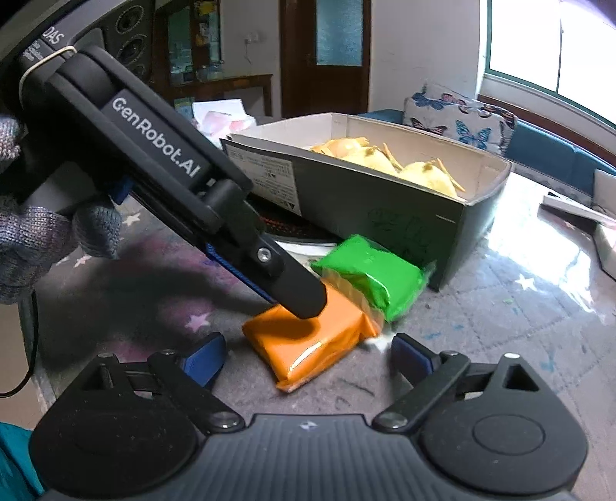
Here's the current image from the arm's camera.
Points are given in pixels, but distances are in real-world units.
Question: how far apart the spot at (236,301) and the spot at (203,190)
Answer: They're about 11.9 centimeters apart.

Question: how far is the spot at (534,345) from the spot at (531,425) in real life
Answer: It comes to 15.2 centimeters.

Question: From the camera's viewpoint, is the spot at (78,361) closer in than the spot at (498,291)? Reply YES or NO.
Answer: YES

Question: Measured from the camera, is the spot at (236,301) farther than the spot at (349,328)? Reply YES or NO.
Answer: YES

Question: What is the distance between the spot at (498,291) and the spot at (78,361), measured point to point?
Answer: It's about 31.4 centimeters.

Question: In this picture, how far from the camera is the spot at (531,425)?
Answer: It's about 4.2 centimeters away.

Question: What's the distance to the spot at (534,345) from the camera position?
Answer: About 14.8 centimeters.

